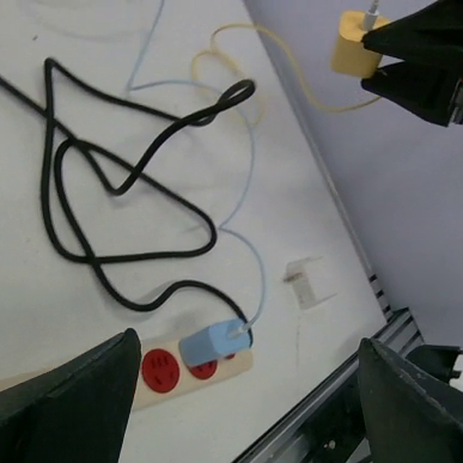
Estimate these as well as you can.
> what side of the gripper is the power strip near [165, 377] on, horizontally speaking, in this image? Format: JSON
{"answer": "left"}
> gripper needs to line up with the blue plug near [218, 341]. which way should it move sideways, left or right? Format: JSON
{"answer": "left"}
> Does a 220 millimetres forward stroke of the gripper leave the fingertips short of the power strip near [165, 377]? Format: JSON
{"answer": false}
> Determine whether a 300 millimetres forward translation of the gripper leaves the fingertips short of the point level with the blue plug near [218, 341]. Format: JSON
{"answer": false}
